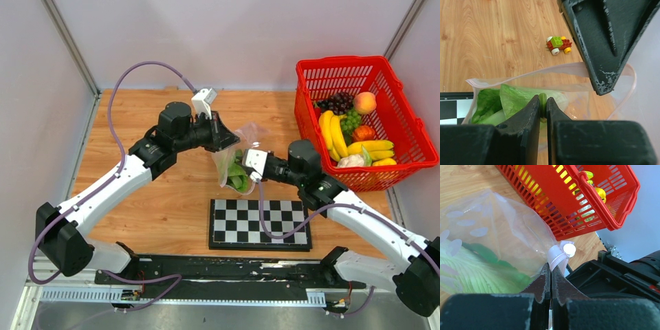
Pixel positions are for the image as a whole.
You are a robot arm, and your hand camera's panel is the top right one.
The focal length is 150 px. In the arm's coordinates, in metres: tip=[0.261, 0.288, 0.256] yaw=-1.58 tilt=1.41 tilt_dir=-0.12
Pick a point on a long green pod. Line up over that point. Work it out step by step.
Long green pod: at (542, 98)
Where the gripper would land: (486, 133)
Error right in the image ≈ -0.005 m, after correcting for the viewing angle (in raw pixels, the point is right of the landing spot)
Error up in the image ≈ -0.003 m
Image right, in the arm's axes = (cos(yaw), sin(yaw)) = (cos(-1.58), sin(-1.58)) = (-0.009, -1.000)
Image up, in the arm's axes = (-sin(yaw), cos(yaw)) = (1.000, -0.009)
Move = error right × image right + error up × image up = -0.005 × (-0.009, -1.000) + (-0.003) × (1.000, -0.009) = (-0.003, 0.005) m
Goal = tip + move = (0.261, 0.288) + (-0.003, 0.005) = (0.258, 0.293) m
Length of the move = √((-0.003)² + 0.005²) = 0.006 m
Lined up before the move (within 0.02 m)? 0.006 < 0.02, so yes
